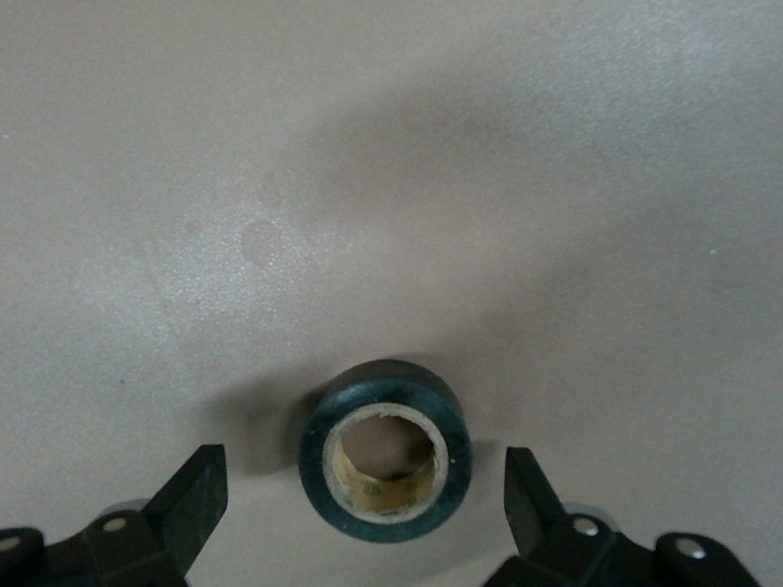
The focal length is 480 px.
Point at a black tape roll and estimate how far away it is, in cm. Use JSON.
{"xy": [376, 510], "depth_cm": 14.3}
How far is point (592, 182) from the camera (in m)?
0.139
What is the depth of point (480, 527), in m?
0.160
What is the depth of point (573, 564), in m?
0.091
